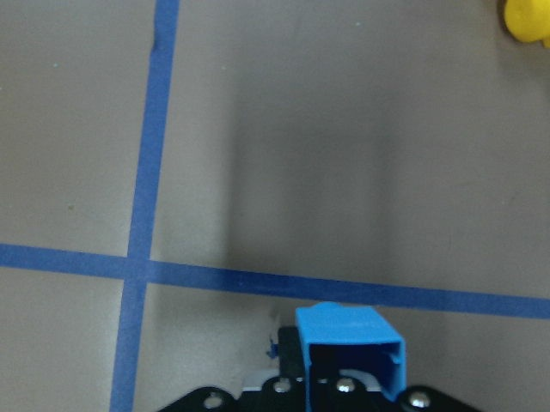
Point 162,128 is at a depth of 7.0 in.
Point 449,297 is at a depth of 7.4 in.
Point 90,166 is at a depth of 6.9 in.
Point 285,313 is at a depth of 7.2 in.
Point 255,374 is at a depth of 4.9 in.
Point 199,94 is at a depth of 7.1 in.
